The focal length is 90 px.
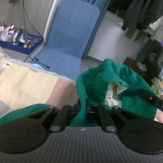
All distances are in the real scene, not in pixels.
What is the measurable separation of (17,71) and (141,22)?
98.7 cm

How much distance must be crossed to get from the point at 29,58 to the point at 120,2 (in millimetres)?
1330

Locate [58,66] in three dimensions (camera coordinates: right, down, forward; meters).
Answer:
(-0.177, -0.116, 0.693)

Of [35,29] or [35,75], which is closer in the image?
[35,75]

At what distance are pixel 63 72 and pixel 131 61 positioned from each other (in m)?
1.77

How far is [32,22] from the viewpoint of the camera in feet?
2.09

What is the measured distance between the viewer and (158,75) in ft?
3.94

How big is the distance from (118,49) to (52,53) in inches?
62.40

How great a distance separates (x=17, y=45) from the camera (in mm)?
533

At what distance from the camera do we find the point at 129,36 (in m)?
1.38

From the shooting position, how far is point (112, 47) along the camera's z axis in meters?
1.84

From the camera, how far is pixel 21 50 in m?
0.53

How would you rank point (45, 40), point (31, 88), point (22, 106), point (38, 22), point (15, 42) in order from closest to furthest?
point (22, 106)
point (31, 88)
point (15, 42)
point (38, 22)
point (45, 40)

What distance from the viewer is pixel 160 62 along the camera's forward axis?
42.88 inches

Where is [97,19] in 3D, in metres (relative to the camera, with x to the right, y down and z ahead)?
(0.135, -0.549, 0.684)

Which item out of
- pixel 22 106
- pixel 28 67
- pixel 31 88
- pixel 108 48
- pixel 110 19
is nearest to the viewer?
pixel 22 106

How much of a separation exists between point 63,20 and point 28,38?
13.62 inches

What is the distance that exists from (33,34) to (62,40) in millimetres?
296

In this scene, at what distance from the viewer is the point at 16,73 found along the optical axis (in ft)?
0.85

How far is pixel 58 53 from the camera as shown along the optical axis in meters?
0.82

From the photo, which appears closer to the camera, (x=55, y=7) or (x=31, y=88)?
(x=31, y=88)

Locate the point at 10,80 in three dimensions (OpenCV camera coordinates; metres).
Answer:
(-0.225, -0.002, 0.230)

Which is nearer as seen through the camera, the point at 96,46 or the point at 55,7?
the point at 55,7
